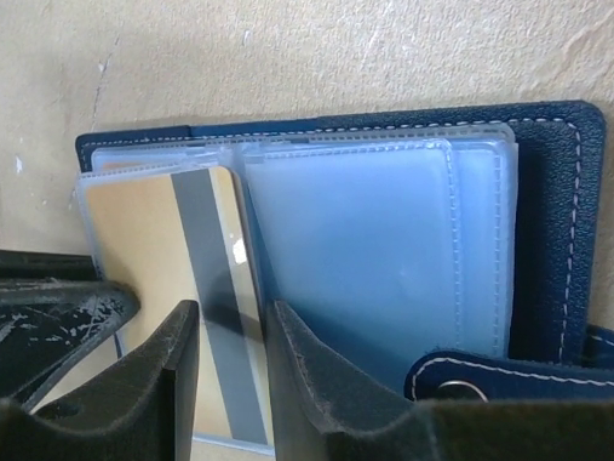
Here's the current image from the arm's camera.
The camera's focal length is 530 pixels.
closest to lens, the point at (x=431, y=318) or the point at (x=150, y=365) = The point at (x=150, y=365)
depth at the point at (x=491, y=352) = 4.3 inches
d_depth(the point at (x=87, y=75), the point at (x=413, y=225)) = 2.6 inches
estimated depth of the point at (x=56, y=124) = 7.7 inches
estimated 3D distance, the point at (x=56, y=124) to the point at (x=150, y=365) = 5.6 inches
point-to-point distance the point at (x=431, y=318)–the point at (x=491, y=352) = 0.5 inches
